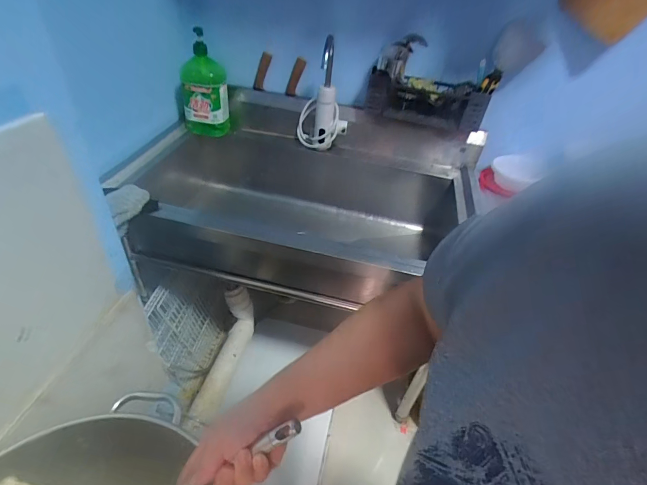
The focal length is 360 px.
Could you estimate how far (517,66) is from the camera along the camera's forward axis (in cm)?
94.6

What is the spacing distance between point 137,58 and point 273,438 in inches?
41.12

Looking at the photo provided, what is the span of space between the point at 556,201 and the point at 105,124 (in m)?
1.37

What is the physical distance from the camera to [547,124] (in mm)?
1026

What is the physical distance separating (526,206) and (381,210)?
1.457 ft

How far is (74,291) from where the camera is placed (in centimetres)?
64.0

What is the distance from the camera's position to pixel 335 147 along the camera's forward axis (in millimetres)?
1183

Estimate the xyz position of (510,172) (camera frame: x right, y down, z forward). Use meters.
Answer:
(0.564, -0.210, 1.099)

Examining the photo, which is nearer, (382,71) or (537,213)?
(382,71)

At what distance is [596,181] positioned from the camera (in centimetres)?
105.6

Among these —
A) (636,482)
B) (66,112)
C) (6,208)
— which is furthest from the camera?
(66,112)

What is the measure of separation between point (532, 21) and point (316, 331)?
50.20 inches

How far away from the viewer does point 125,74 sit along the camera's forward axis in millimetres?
1024

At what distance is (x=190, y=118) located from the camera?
113.5cm

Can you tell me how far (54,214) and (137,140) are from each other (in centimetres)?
67.7

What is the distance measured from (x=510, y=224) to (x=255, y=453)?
101.5cm

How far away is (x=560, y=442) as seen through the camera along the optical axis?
167 mm

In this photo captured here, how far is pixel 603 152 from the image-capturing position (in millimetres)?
1026

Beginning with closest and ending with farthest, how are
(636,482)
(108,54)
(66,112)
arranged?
1. (636,482)
2. (108,54)
3. (66,112)

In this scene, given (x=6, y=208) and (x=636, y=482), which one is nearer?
(x=636, y=482)

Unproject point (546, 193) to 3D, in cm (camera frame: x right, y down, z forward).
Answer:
(66.3, -14.6, 108.5)

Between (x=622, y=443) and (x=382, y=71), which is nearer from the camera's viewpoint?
(x=622, y=443)

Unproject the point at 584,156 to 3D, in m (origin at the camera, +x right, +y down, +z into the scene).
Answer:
(0.742, -0.245, 1.037)
